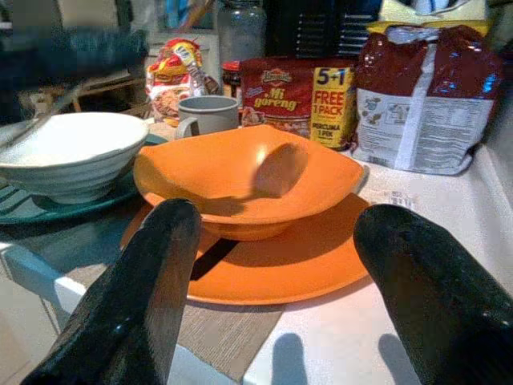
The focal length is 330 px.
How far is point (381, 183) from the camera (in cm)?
39.4
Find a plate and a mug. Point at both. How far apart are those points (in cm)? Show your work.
Plate: pixel (307, 262), depth ~ 25.6 cm
Mug: pixel (207, 114), depth ~ 39.9 cm
Gap in the image plane ~ 18.0 cm
Depth gap = 39.9 - 25.6 = 14.3 cm
Total distance = sqrt(gap in the image plane**2 + depth gap**2) = sqrt(18.0**2 + 14.3**2) = 23.0 cm
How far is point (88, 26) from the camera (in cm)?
17.9
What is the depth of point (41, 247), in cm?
28.5
